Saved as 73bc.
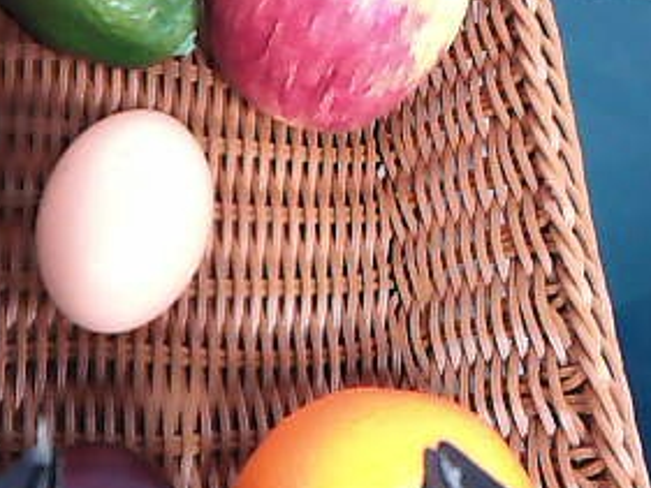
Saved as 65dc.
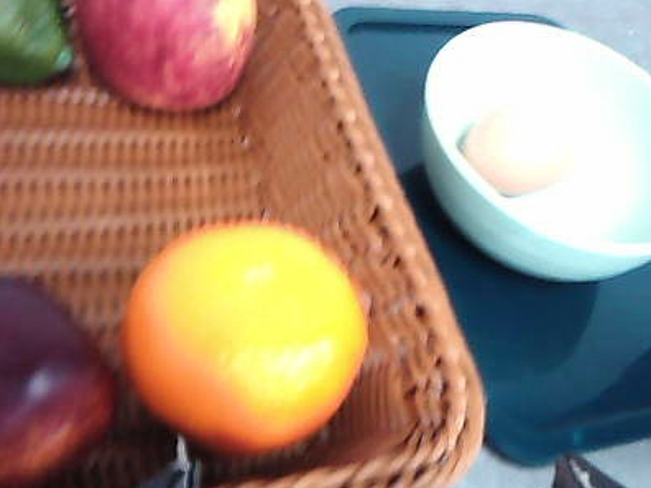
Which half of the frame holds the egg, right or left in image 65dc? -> right
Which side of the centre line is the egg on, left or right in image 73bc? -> left
